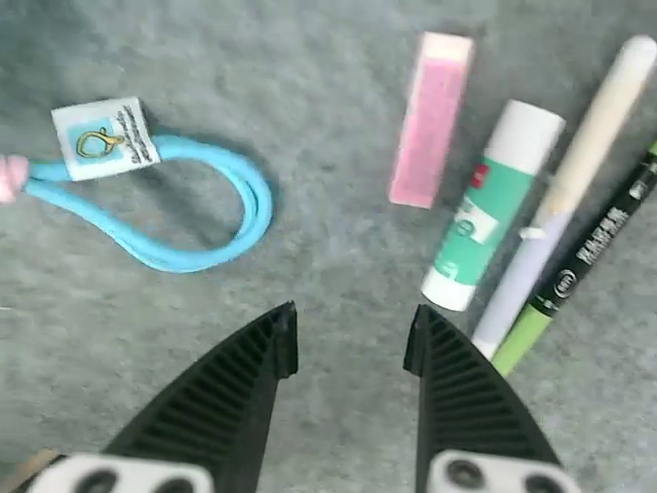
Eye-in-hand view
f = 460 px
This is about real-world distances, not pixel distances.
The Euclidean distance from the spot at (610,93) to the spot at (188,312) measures 19.0 cm.
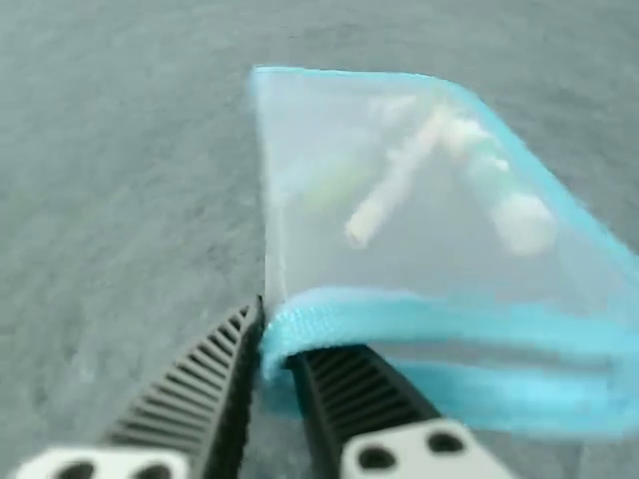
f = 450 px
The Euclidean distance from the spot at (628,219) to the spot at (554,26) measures 14.0 cm.
